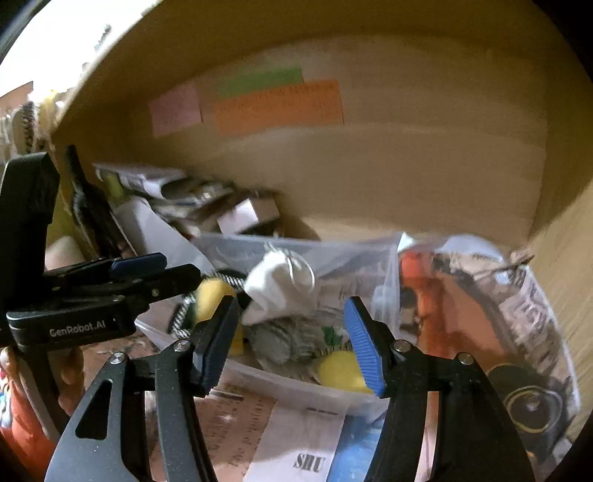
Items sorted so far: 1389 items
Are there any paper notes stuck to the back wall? Yes, there are paper notes stuck to the back wall.
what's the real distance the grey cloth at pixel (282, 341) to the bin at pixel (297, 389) approx. 5.4cm
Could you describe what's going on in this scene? A black gripper reaches towards a clear plastic container holding a mix of small objects. Printed papers lie beneath it, a bag with a printed picture stands to the right, and a stack of folded papers and a dark bottle are to the left. A plain tan wall curves around behind everything.
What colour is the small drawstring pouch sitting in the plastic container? White
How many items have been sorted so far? So far, 1389 items have been sorted.
